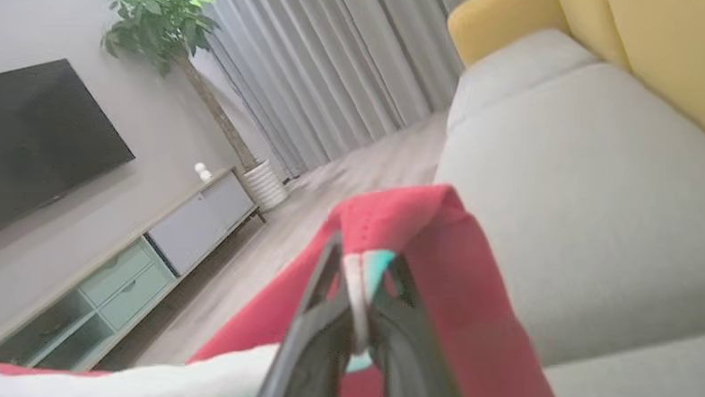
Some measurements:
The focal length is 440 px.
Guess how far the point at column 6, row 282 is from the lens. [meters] about 2.06 m
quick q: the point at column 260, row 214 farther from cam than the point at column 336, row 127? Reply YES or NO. NO
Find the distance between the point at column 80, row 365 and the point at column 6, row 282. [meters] about 0.55 m
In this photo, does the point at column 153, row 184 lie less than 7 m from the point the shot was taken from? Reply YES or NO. YES
